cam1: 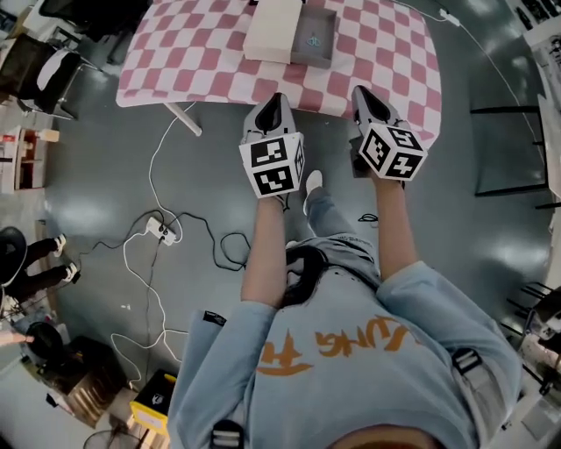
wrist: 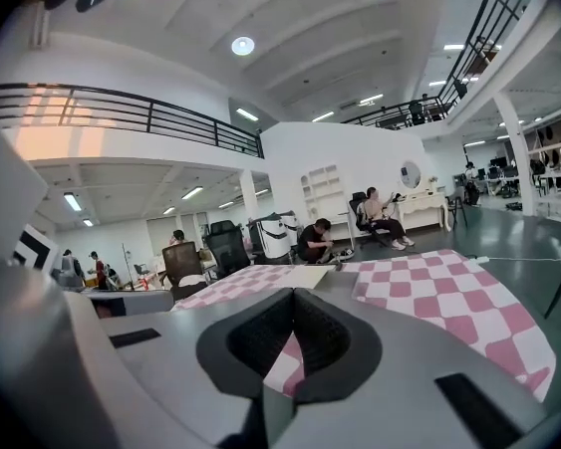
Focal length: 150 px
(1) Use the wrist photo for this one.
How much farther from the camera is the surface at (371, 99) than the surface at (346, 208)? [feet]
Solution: 5.4 ft
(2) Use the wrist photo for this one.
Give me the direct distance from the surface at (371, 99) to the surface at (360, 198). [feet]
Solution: 19.4 ft
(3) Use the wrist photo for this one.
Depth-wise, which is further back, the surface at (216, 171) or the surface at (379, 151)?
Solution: the surface at (216, 171)
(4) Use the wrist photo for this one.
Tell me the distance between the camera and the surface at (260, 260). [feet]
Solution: 9.6 ft
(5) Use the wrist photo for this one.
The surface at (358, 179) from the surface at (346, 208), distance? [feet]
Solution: 2.2 ft
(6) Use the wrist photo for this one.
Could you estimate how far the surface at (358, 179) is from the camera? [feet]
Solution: 9.5 ft
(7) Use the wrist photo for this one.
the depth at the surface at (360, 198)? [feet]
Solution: 9.2 ft
